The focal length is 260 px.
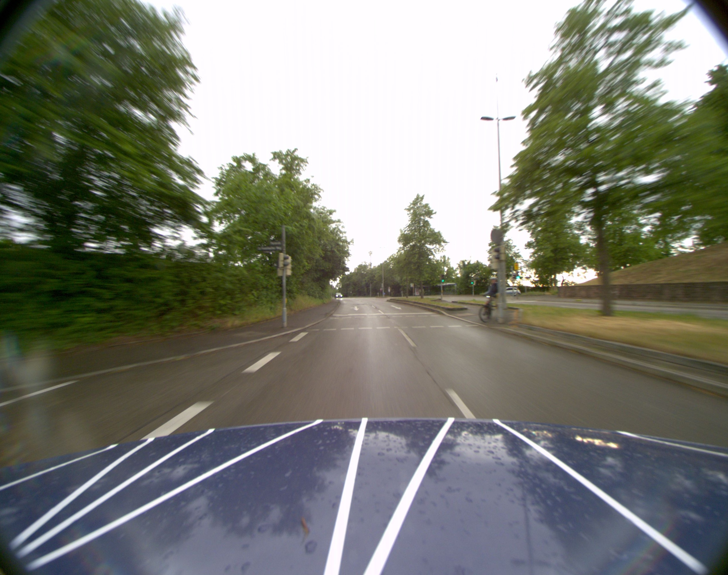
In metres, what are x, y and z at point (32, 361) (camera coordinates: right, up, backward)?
(-7.40, -1.58, -5.69)

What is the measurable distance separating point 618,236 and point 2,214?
52.2 meters

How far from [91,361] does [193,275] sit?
11.4 ft

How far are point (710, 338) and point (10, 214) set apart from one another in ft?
56.4

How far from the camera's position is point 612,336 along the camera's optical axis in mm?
6302

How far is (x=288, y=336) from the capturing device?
9.39 m

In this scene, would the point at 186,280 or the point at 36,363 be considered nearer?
the point at 36,363

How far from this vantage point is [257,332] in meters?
9.96

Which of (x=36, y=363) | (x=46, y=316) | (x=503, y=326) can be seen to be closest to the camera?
(x=36, y=363)

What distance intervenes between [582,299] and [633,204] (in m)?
20.0

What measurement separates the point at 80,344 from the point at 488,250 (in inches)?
2070

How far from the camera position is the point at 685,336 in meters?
6.09

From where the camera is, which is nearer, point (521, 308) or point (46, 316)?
point (46, 316)

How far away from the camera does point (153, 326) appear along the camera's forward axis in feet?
25.6

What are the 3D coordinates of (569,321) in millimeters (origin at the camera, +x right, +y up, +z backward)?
(6921, -1066, -8664)

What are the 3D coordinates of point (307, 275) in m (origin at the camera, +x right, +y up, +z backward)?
(-5.82, 1.52, -25.51)

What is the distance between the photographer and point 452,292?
60392mm

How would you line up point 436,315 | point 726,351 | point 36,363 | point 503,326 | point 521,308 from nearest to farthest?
point 726,351 → point 36,363 → point 503,326 → point 521,308 → point 436,315

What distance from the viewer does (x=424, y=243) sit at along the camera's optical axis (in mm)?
27701

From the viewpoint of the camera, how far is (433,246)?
1155 inches

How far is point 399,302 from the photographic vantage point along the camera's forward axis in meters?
28.5

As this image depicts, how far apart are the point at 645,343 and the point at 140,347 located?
40.4 ft

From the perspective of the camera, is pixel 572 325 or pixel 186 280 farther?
pixel 186 280
